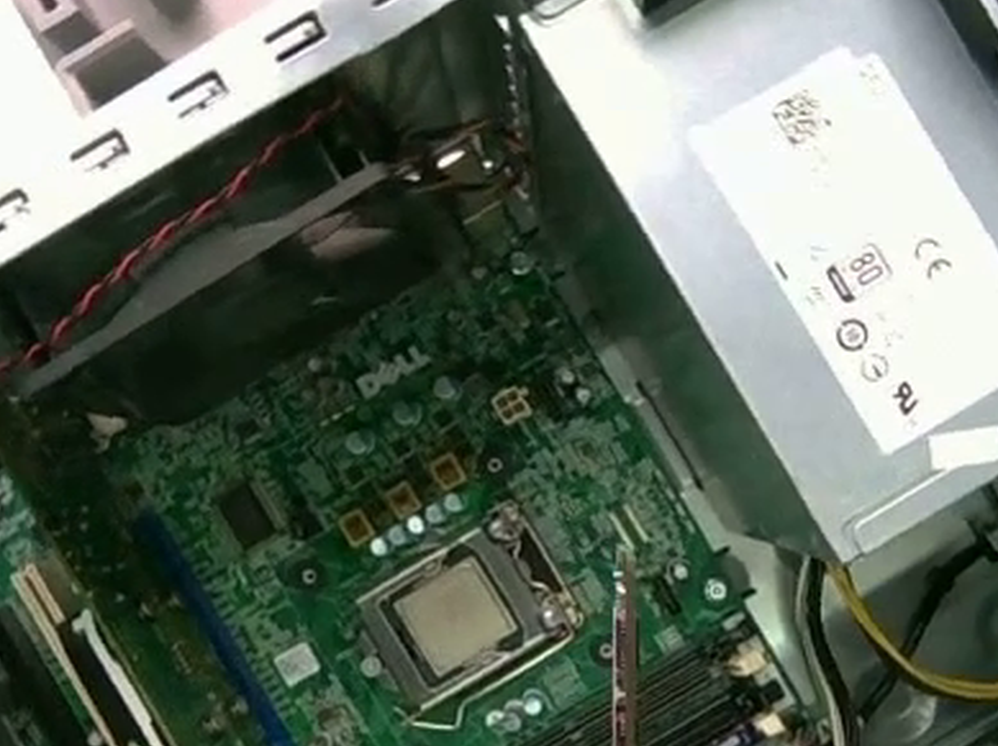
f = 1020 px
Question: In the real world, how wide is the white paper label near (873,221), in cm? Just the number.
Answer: 4.3

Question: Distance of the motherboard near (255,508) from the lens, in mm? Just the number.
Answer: 350

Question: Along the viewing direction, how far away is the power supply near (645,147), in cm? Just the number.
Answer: 21.1

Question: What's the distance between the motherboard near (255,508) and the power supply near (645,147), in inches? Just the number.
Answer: 7.9

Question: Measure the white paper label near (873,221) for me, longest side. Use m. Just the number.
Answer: 0.078

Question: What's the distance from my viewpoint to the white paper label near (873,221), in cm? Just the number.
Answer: 21.1

